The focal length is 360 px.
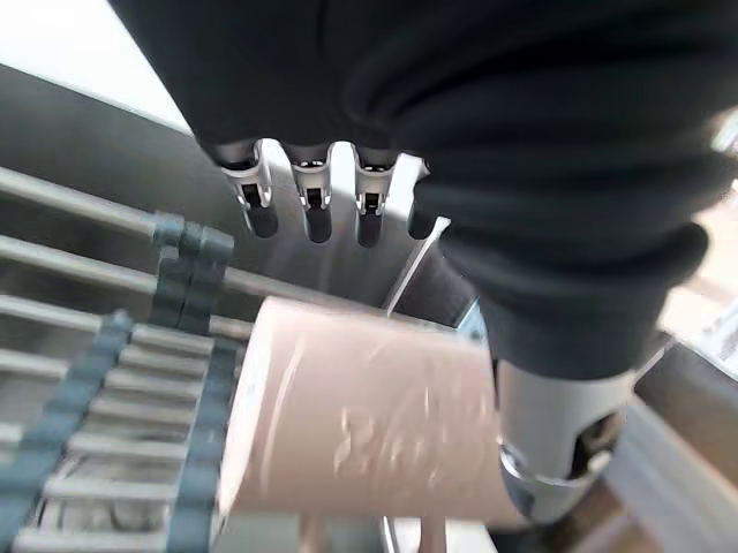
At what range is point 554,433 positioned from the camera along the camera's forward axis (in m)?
0.074

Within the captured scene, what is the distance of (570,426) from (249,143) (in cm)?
9.9

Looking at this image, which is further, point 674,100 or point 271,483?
point 271,483

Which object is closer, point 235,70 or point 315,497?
point 235,70

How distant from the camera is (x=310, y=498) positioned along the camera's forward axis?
0.413 ft

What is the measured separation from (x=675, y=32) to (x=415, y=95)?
0.101 ft

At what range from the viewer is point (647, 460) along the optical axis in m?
0.171

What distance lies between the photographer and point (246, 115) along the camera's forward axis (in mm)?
76

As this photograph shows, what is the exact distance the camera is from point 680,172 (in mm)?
45

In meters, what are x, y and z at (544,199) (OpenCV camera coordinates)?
(0.023, -0.013, 0.049)

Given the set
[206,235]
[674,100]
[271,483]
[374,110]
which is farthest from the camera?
[206,235]

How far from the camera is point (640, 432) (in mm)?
178

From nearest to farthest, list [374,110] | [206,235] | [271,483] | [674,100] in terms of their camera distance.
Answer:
[674,100], [374,110], [271,483], [206,235]

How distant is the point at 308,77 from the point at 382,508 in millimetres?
133

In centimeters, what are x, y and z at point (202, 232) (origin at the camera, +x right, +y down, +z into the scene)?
(-11.1, -4.1, 22.9)

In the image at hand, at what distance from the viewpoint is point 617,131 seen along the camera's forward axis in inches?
1.70

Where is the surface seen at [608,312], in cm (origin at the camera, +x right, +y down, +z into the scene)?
(3.5, 0.2, 5.6)

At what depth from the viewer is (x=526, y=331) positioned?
6.3cm

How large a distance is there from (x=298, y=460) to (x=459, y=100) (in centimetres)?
11.8

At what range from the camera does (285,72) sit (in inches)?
2.47

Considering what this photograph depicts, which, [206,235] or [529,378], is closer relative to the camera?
[529,378]

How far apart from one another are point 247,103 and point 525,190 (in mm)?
57

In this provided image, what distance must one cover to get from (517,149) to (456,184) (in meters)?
0.011
